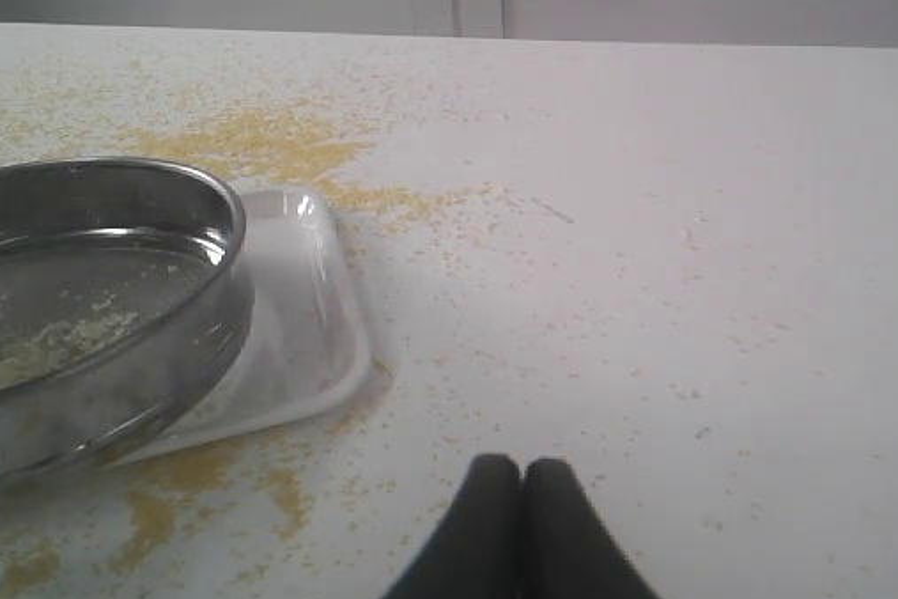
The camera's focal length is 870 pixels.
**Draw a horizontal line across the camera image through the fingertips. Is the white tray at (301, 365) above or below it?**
above

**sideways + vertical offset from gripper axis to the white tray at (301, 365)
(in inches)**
left 3.7 inches and down 3.8 inches

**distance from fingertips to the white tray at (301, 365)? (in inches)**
11.3 inches

